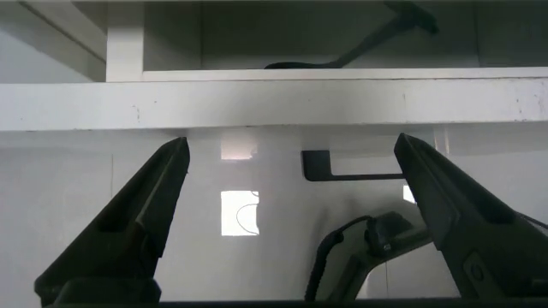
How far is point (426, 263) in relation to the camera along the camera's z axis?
0.40 m

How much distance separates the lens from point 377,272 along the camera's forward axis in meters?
0.40

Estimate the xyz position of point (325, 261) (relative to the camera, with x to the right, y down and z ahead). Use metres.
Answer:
(0.100, 0.194, 0.513)

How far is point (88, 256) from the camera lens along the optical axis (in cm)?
6.8

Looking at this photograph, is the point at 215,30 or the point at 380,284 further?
the point at 380,284

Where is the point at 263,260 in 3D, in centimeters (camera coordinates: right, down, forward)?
(-1.8, 20.9, 55.9)

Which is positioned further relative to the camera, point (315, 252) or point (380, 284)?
point (315, 252)

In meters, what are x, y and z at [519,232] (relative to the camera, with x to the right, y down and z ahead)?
(0.068, 0.021, 0.074)

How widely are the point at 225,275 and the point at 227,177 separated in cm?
20.2

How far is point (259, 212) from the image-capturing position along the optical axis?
578 millimetres

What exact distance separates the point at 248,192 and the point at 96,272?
1.752ft

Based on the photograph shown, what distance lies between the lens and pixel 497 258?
0.07m

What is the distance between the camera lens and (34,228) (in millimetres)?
577

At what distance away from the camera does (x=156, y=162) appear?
0.348 feet

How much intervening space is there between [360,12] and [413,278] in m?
0.36

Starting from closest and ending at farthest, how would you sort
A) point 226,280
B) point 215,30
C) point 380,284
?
point 215,30, point 380,284, point 226,280

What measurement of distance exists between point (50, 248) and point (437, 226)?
734mm

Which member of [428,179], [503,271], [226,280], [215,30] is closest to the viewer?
[503,271]

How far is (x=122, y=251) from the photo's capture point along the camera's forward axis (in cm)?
7.1

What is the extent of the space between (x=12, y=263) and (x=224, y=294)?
17.85 inches

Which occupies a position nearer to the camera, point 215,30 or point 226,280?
point 215,30

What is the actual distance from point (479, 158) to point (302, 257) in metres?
0.43

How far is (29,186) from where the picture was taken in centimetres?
57.6
